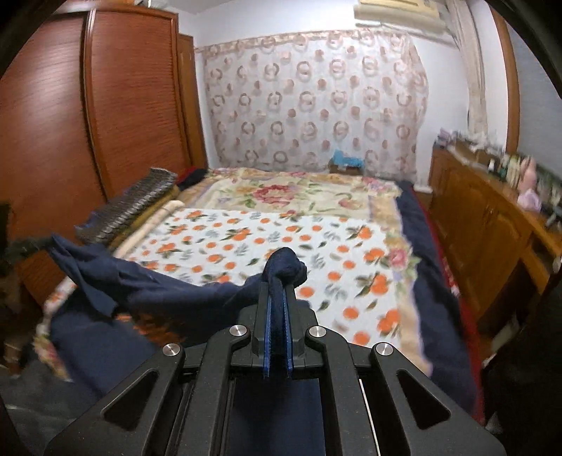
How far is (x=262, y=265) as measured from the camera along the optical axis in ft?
1.22

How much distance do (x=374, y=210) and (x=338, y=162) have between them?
1.03 meters

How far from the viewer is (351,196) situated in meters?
1.20

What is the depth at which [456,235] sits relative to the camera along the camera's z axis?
1219mm

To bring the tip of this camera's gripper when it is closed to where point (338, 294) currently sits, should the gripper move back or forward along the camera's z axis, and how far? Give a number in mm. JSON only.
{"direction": "forward", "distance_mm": 169}

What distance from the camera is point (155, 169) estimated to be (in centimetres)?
56.7

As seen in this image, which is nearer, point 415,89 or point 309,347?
point 309,347

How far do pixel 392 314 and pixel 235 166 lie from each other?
2.41 meters

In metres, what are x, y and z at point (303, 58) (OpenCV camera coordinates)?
(0.268, -1.669, 1.547)

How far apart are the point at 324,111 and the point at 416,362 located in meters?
2.08

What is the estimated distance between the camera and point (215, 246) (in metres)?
0.42

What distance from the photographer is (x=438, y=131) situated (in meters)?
1.50

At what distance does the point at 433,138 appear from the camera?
5.120 ft

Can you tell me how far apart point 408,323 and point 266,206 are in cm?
88.9

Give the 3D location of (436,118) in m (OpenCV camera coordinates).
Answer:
(1.561, -1.118, 1.436)

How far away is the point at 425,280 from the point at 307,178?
1044 mm

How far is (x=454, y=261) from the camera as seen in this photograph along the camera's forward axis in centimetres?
120.3

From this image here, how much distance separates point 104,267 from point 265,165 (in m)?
2.22

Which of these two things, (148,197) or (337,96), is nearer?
(148,197)

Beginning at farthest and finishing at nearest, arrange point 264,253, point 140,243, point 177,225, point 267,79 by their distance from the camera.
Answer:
1. point 267,79
2. point 177,225
3. point 140,243
4. point 264,253

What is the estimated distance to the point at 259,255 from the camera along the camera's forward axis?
0.39 metres

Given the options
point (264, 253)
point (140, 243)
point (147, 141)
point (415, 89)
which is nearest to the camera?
point (264, 253)

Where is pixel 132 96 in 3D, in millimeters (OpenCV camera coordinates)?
(-797, -762, 831)

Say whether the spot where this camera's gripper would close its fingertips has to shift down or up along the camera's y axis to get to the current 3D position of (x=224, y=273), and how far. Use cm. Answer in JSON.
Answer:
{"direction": "down", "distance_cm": 3.3}

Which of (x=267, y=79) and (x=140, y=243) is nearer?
(x=140, y=243)

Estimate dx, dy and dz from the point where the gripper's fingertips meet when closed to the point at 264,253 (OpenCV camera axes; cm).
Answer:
(-2.1, 0.1, 26.6)

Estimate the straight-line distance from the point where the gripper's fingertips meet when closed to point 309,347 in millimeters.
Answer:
58
